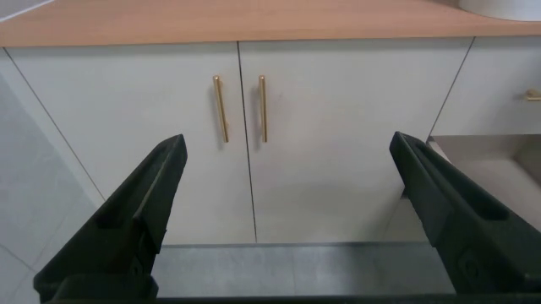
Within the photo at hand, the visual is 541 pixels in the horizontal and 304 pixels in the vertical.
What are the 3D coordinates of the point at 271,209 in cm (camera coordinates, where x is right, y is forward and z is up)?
(0.7, 78.1, -15.2)

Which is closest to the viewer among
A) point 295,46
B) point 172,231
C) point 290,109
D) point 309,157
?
point 295,46

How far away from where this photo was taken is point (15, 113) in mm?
510

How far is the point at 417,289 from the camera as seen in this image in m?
0.857

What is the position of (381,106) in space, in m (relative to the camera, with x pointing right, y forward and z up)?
(0.231, 0.570, 0.099)

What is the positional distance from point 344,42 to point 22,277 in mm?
748

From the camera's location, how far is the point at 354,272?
0.889 m

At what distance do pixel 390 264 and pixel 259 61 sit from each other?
0.787 metres

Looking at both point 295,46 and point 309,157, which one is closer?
point 295,46

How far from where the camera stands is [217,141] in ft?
2.018

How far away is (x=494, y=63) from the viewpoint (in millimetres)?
516

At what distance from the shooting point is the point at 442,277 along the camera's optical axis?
2.887 feet

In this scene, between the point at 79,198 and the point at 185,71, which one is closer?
the point at 185,71

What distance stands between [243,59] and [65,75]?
0.330 meters

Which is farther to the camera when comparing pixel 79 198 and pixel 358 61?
pixel 79 198

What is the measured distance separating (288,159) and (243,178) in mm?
125

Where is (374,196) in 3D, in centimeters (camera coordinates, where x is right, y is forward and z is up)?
(29.0, 76.0, -11.4)

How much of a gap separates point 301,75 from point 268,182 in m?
0.296

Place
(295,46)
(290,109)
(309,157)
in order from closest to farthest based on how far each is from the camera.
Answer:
(295,46) < (290,109) < (309,157)

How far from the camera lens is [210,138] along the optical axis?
60.7 centimetres

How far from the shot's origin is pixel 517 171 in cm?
74.9

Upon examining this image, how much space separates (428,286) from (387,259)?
138mm

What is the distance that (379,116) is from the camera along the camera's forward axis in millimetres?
586
